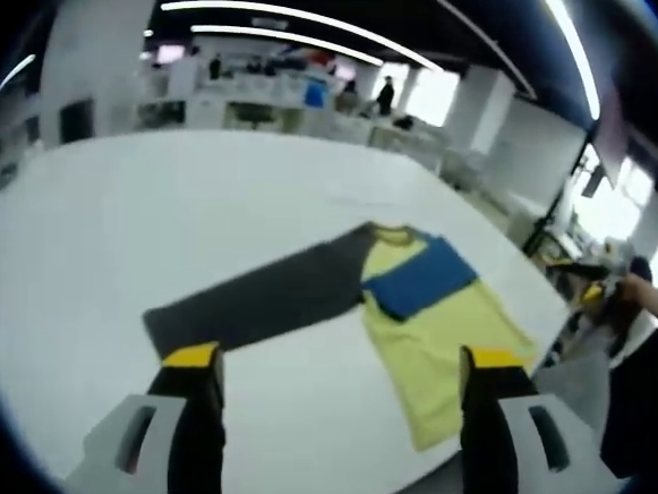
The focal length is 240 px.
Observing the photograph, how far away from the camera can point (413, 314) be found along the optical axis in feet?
1.182

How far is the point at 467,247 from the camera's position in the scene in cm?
61.6

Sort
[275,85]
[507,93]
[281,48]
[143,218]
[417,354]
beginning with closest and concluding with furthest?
[417,354] < [143,218] < [275,85] < [507,93] < [281,48]

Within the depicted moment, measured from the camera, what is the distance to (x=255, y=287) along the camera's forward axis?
1.088 ft

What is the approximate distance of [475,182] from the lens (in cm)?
305.2

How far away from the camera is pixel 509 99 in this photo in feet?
9.503

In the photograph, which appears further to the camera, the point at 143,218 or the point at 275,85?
the point at 275,85

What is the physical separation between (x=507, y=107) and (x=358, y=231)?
16.010 ft

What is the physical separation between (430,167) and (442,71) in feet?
12.257

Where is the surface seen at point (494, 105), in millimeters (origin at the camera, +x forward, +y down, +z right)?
(2947, -2500, 2874)

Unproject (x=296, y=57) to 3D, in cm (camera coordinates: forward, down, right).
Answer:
(462.9, -474.6, -89.1)

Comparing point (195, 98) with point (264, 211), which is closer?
point (264, 211)

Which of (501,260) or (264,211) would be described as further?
(501,260)

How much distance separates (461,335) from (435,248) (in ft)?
0.804

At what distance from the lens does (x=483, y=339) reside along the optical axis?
1.147ft

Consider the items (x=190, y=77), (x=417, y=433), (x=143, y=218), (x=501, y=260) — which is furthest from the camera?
(x=190, y=77)

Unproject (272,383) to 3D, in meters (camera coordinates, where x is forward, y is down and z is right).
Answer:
(0.233, 0.152, -0.065)

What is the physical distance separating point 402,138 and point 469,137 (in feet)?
6.956

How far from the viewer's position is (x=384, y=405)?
0.783ft

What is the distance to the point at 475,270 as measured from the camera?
1.744ft

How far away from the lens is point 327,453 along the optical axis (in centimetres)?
18.0

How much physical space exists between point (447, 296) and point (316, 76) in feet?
20.162

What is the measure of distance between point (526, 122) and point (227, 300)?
547.8 centimetres
